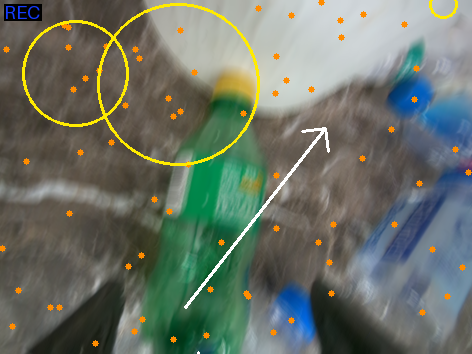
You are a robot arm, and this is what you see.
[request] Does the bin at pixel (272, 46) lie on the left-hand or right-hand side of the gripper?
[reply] right
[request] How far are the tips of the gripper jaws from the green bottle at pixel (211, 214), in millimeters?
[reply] 34
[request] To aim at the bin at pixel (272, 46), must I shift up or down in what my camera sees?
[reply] up
